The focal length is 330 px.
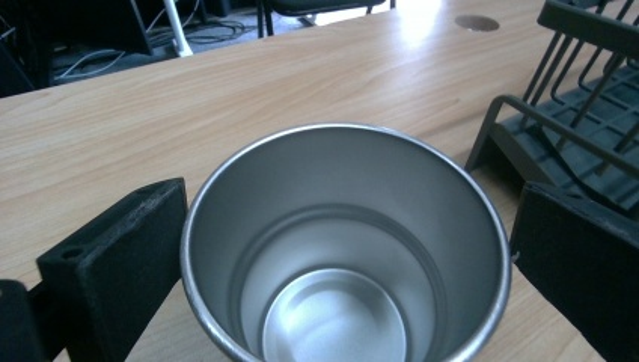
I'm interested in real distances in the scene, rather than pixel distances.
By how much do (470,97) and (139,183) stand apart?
10.16 inches

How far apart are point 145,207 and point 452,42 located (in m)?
0.358

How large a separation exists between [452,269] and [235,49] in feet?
1.042

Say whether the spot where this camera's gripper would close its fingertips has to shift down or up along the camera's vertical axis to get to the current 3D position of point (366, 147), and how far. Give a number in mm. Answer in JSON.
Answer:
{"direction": "up", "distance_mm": 19}

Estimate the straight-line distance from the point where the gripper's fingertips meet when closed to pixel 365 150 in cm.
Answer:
1.9

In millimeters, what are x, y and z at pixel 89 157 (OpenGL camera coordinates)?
(-158, 16, -223)

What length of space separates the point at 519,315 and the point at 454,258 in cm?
9.1

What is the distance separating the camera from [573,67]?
0.296 meters

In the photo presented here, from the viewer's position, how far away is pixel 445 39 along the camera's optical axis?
1.140 ft

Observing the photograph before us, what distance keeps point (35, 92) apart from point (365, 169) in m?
0.321

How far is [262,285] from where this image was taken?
0.379ft

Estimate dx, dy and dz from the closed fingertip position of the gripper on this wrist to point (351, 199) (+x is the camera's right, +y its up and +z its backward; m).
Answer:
(0.001, 0.001, 0.003)

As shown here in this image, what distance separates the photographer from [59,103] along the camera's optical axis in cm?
26.9

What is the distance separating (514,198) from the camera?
7.62 inches

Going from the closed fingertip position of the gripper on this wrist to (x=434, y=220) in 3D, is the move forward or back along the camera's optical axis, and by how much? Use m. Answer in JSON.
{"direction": "back", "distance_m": 0.021}

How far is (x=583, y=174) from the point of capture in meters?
0.165

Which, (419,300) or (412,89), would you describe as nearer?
(419,300)

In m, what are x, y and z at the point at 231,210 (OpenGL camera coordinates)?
(-0.024, -0.008, -0.090)

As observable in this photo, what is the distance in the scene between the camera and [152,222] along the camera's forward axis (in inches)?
2.79

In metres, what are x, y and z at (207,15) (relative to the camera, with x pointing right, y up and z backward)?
(-0.640, 0.943, -1.852)

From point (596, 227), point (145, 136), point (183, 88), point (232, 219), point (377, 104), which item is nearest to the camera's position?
point (596, 227)

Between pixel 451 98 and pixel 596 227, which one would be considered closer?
pixel 596 227

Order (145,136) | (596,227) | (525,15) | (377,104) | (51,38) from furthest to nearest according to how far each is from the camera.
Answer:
(51,38)
(525,15)
(377,104)
(145,136)
(596,227)

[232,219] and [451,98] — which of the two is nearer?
[232,219]

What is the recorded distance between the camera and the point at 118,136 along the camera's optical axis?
0.238 metres

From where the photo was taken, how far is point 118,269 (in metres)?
0.061

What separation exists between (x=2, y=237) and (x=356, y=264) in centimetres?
19.5
